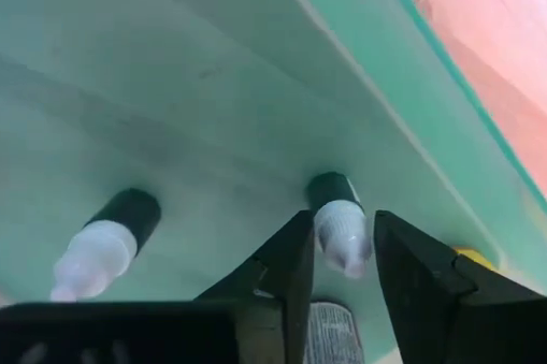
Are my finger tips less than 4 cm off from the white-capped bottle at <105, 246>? nope
